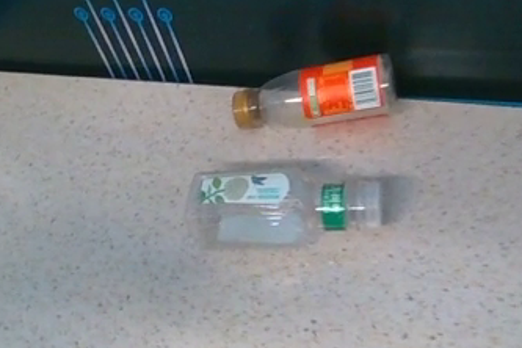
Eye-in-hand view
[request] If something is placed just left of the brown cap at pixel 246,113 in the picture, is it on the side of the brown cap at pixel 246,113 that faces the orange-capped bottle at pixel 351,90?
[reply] No
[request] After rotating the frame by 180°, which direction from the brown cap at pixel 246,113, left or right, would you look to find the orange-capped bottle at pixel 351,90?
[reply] Left
